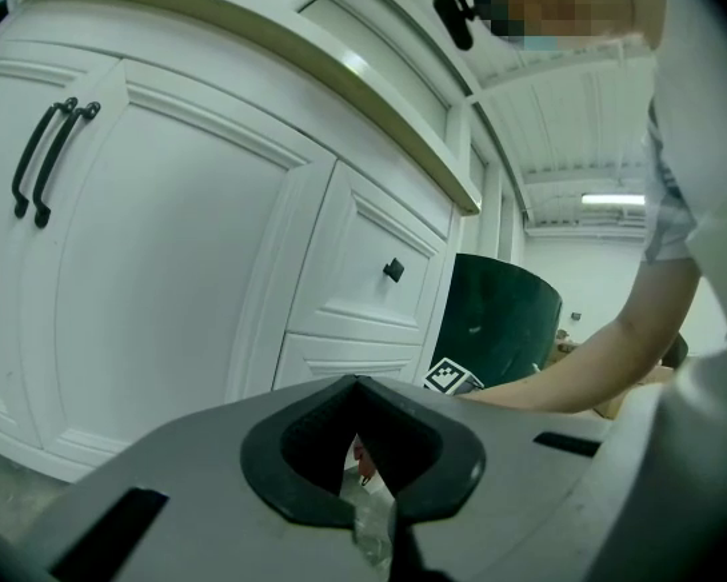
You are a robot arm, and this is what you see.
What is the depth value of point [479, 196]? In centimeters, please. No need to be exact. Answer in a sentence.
From where the picture was taken, point [479, 196] is about 42 cm away.

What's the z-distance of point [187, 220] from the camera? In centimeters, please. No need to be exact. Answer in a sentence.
The distance between the lens and point [187, 220] is 14 cm.

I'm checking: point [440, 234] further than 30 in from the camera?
No.

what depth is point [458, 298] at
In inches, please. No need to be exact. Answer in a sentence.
In this image, the depth of point [458, 298] is roughly 22 in.

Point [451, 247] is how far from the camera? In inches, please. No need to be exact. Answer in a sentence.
Point [451, 247] sits 17 in from the camera.

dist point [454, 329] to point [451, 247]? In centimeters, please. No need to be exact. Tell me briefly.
Straight-line distance, point [454, 329] to point [451, 247]: 27 cm.

